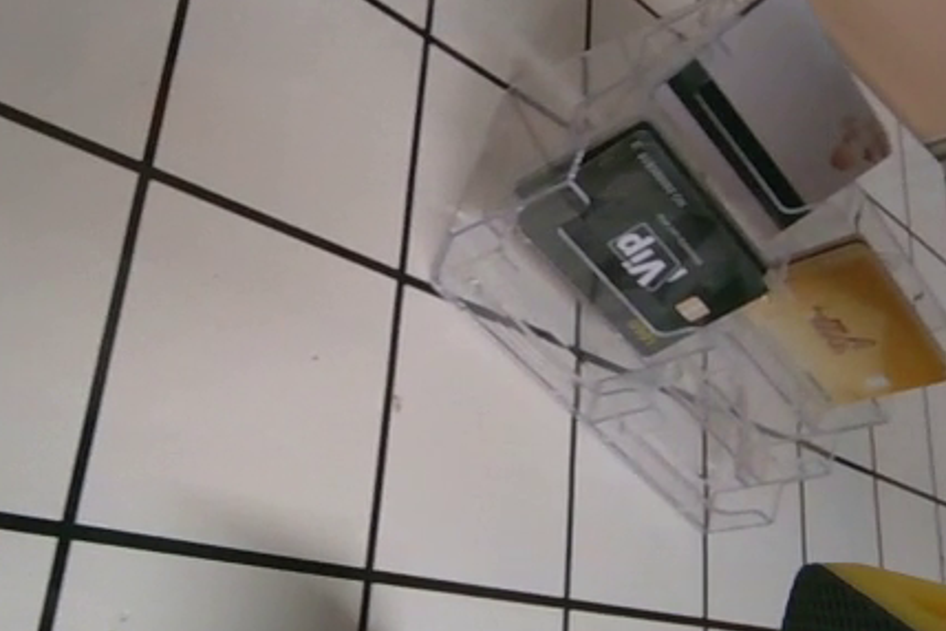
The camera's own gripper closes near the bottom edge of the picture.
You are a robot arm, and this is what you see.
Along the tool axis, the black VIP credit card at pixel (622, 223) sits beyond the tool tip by 22 centimeters.
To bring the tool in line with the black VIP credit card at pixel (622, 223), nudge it right.
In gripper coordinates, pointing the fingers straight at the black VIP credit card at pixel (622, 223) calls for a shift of 9 centimeters right and 4 centimeters down.
